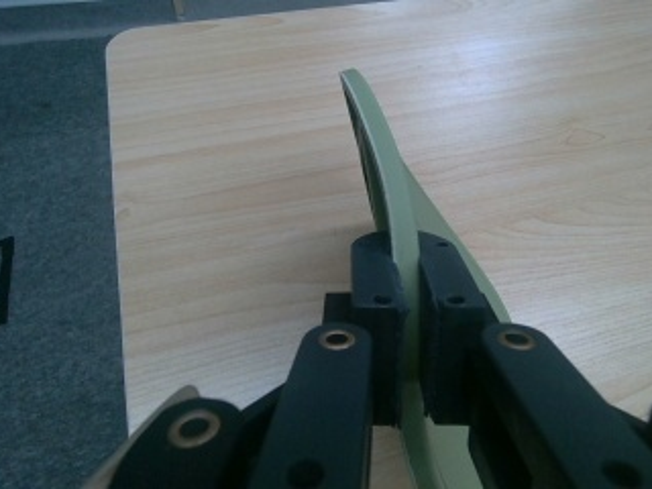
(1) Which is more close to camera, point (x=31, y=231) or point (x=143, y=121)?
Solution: point (x=143, y=121)
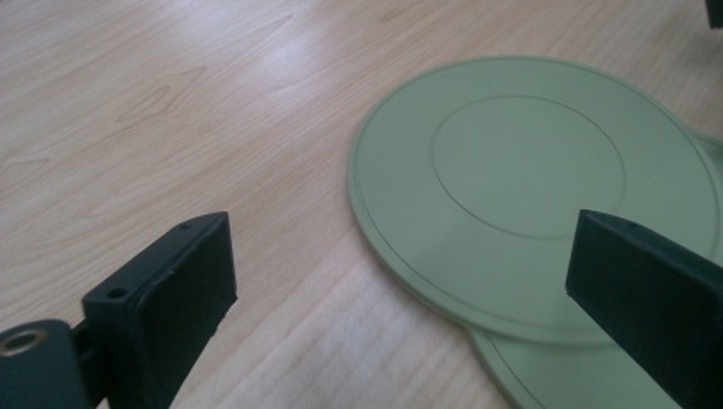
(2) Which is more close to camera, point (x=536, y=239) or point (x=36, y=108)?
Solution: point (x=536, y=239)
